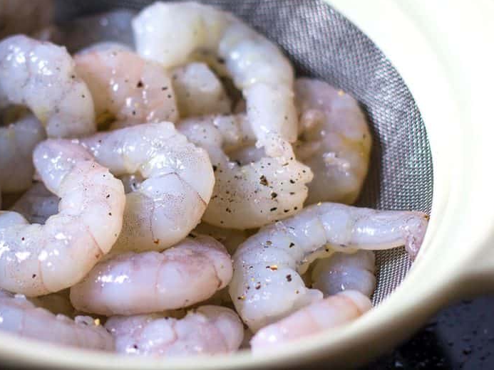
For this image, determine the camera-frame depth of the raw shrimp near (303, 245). I'd say 0.311 meters.
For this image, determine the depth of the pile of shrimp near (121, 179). I'd say 0.332 meters.
